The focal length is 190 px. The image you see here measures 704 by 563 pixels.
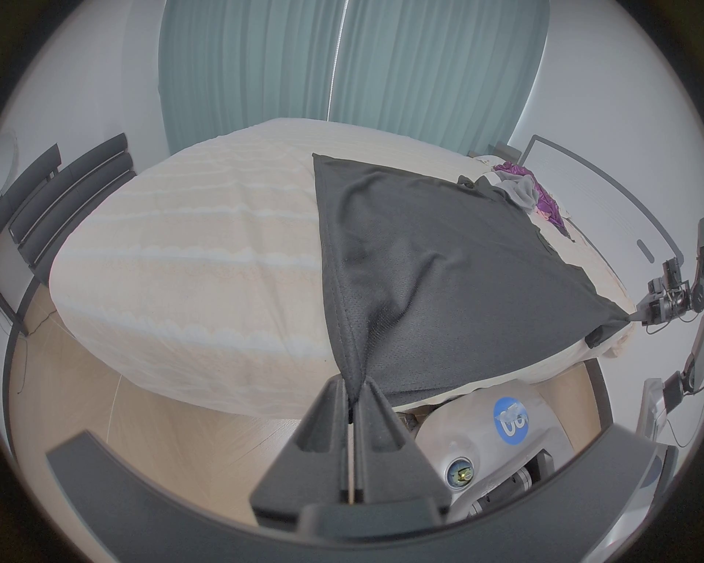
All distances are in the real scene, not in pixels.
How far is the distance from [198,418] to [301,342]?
1.710 ft

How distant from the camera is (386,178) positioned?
1.026 feet

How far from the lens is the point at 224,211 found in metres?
0.198

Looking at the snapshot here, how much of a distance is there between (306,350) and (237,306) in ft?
0.209

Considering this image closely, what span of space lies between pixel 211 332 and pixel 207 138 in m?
2.182

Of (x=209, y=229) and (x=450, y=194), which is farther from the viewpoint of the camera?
(x=450, y=194)

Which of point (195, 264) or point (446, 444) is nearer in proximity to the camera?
point (195, 264)

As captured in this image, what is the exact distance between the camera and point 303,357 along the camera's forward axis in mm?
131

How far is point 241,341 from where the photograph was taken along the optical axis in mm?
125

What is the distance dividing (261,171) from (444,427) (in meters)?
0.529

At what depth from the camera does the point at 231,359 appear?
0.128 meters

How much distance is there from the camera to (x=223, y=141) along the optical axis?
0.437 m

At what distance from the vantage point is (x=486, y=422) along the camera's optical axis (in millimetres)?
236

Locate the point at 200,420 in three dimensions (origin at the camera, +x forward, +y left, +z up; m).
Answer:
(0.336, 0.391, -0.361)

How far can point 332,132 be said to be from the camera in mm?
653

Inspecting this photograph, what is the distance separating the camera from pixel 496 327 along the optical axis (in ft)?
0.504

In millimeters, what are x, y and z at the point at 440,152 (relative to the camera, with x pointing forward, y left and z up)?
(830, -465, 677)

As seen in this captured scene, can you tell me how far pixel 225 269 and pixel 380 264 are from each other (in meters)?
0.139

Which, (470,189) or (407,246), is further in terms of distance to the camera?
(470,189)

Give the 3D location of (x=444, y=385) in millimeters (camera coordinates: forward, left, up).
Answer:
(117, -66, -75)

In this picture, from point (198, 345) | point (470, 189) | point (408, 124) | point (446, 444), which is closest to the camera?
point (198, 345)

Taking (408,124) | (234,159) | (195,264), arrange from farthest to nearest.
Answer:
1. (408,124)
2. (234,159)
3. (195,264)

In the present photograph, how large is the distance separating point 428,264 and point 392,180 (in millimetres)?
209
